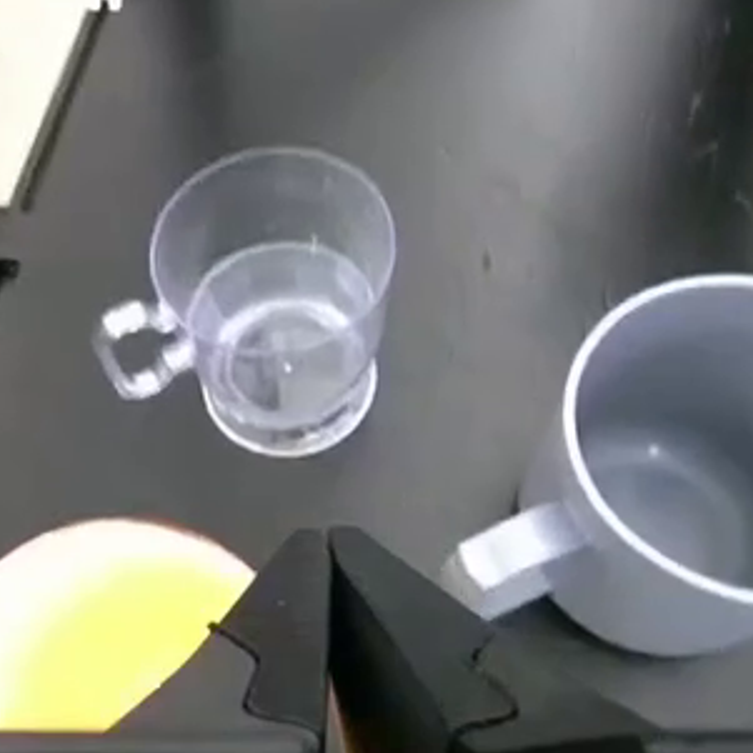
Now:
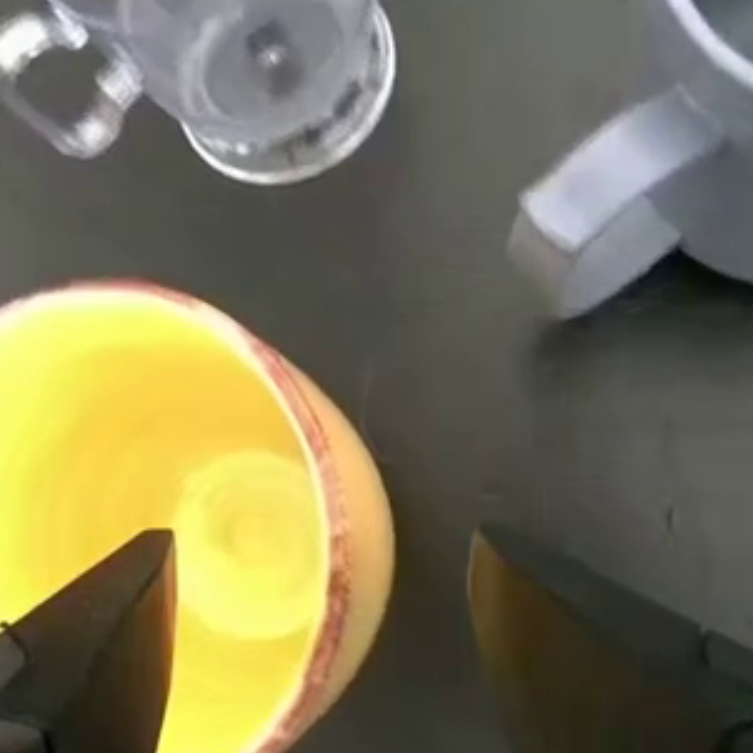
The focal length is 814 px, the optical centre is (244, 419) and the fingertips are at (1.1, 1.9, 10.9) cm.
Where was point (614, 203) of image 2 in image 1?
[515, 568]
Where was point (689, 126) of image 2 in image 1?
[569, 529]
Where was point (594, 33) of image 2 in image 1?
[513, 420]
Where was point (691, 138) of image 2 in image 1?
[569, 538]
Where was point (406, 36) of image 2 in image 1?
[385, 382]
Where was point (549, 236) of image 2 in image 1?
[473, 577]
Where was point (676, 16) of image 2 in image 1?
[571, 463]
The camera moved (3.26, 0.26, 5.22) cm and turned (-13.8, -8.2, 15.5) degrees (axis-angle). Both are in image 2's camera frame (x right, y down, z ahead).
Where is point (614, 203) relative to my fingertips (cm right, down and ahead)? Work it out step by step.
In image 1: (515, 568)
Lens distortion: small
Corrected for the turn = (515, 568) rotated by (13.8, 8.2, -15.5) degrees = (655, 277)
Shift in y = 277 - 203 = 74 px
Pixels from centre = 277 - 419 = -142 px
Depth = (focal length * move down - pixels from centre * move ahead) / shift = (814 * 0.26 - (-142) * 5.22) / 74 = (211.64 - (-741.24)) / 74 = 952.88 / 74 = 12.9 cm
Right of the camera = (x - centre x) * depth / focal length = (614 - 244) * 12.9 / 814 = 5.9 cm
Down from the camera = (y - centre y) * depth / focal length = (203 - 419) * 12.9 / 814 = -3.4 cm
Offset = (right, down, depth) - fingertips = (5.9, -3.4, 12.9) - (1.1, 1.9, 10.9) = (4.8, -5.3, 2.0) cm
Between the fingers? no
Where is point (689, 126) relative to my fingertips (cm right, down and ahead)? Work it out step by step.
In image 1: (569, 529)
Lens distortion: small
Corrected for the turn = (569, 529) rotated by (13.8, 8.2, -15.5) degrees = (709, 219)
Shift in y = 219 - 126 = 93 px
Pixels from centre = 219 - 419 = -200 px
Depth = (focal length * move down - pixels from centre * move ahead) / shift = (814 * 0.26 - (-200) * 5.22) / 93 = (211.64 - (-1044)) / 93 = 1255.64 / 93 = 13.5 cm
Right of the camera = (x - centre x) * depth / focal length = (689 - 244) * 13.5 / 814 = 7.4 cm
Down from the camera = (y - centre y) * depth / focal length = (126 - 419) * 13.5 / 814 = -4.9 cm
Offset = (right, down, depth) - fingertips = (7.4, -4.9, 13.5) - (1.1, 1.9, 10.9) = (6.3, -6.8, 2.6) cm
Between the fingers? no
